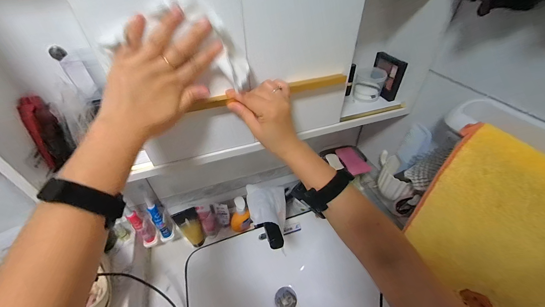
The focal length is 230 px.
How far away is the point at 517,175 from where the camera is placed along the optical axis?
289 millimetres

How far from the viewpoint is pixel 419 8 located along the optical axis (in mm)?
403

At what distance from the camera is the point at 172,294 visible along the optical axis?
56.1 centimetres

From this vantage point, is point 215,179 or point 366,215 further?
point 215,179

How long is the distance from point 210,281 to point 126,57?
0.536 meters

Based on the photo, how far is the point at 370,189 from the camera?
0.675 m

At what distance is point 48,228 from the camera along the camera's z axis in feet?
0.639

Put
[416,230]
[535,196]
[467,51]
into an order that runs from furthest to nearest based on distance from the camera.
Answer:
[416,230]
[467,51]
[535,196]

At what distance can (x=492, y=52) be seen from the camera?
334mm

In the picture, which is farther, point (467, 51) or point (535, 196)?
point (467, 51)

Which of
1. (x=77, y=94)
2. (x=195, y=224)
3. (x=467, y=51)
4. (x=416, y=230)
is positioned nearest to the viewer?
(x=77, y=94)

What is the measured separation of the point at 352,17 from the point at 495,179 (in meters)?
0.301

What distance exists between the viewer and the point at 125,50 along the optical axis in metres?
0.247

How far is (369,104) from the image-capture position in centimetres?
50.4

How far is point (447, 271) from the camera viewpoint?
40.6cm

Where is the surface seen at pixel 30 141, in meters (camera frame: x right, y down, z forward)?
(-0.355, -0.017, 0.336)

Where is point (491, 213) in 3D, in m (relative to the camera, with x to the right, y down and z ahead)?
(0.310, 0.086, 0.325)

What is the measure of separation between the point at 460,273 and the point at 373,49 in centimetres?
46.2

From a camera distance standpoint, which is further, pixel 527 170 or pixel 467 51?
pixel 467 51

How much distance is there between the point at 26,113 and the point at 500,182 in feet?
2.204

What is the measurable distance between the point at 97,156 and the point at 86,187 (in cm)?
3.1

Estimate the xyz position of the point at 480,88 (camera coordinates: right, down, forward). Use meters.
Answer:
(0.335, -0.104, 0.370)

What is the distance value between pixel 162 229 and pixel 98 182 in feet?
1.471
